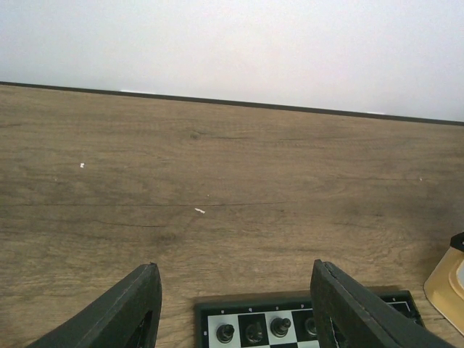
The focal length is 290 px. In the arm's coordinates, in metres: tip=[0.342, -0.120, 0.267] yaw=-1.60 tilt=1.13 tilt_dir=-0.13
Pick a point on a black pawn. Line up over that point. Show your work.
Black pawn: pixel (280, 325)
Going straight down, the gripper lands: below the picture
Gap right in the picture ≈ 0.096 m
Gap up in the picture ≈ 0.036 m
Picture right, in the arm's axes = (cos(yaw), sin(yaw)) = (cos(-1.60), sin(-1.60)) = (-0.029, -1.000)
Picture up, in the arm's axes = (-sin(yaw), cos(yaw)) = (1.000, -0.029)
Move = gap right × picture right + gap up × picture up = 0.096 × (-0.029, -1.000) + 0.036 × (1.000, -0.029) = (0.033, -0.097) m
Target = tip + move = (0.342, -0.120) + (0.033, -0.097) = (0.375, -0.217) m
Distance to move = √(0.033² + (-0.097)²) = 0.102 m
Lined up before moving (within 0.02 m)? 0.102 ≥ 0.02, so no
